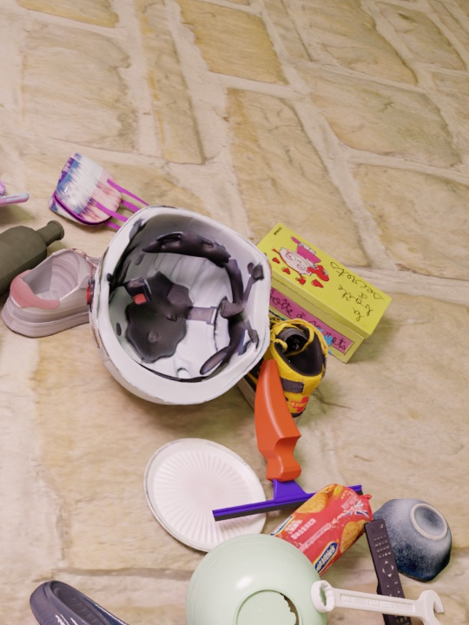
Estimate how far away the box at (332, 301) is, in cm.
125.0
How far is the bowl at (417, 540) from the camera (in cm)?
100.2
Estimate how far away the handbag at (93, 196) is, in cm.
126.3
